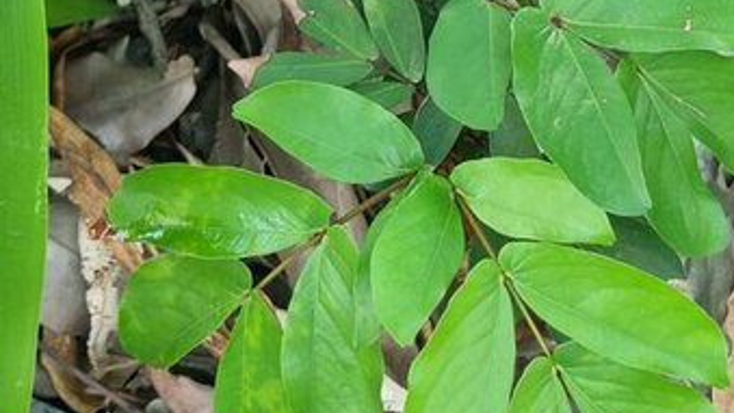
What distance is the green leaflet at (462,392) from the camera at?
Approximately 530 mm.

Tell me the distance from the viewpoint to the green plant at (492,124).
Approximately 533 mm.

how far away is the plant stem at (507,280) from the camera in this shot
Approximately 541 mm.

